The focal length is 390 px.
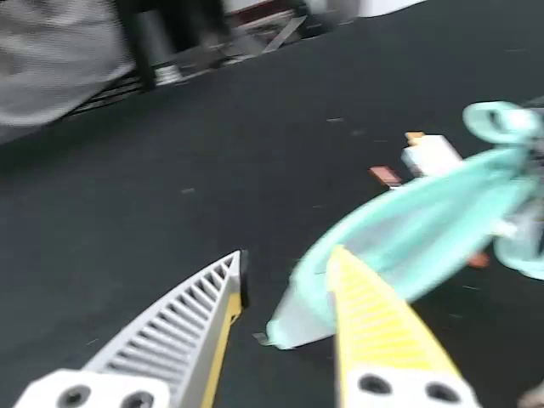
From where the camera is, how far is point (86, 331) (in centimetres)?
36.1

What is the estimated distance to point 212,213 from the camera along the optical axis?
16.41 inches

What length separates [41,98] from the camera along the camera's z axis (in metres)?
0.67

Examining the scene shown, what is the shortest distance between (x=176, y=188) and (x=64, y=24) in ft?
1.26

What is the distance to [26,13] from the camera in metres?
0.57

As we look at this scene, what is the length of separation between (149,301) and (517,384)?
323 mm

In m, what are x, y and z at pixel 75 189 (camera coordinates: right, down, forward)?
(-0.217, -0.012, 0.450)

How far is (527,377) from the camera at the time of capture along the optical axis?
12.18 inches

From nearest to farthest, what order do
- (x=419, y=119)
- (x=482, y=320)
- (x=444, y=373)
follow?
1. (x=444, y=373)
2. (x=482, y=320)
3. (x=419, y=119)

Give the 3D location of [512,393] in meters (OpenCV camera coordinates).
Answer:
(0.198, 0.153, 0.304)

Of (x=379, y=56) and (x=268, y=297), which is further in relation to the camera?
(x=379, y=56)

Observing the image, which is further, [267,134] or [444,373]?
[267,134]

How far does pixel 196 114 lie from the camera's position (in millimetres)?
499

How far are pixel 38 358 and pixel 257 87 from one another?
1.281 ft

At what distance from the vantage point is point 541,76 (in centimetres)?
47.8

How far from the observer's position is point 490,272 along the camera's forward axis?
1.171 ft

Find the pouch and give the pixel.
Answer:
(425, 222)

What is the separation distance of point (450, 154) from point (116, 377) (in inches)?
17.05
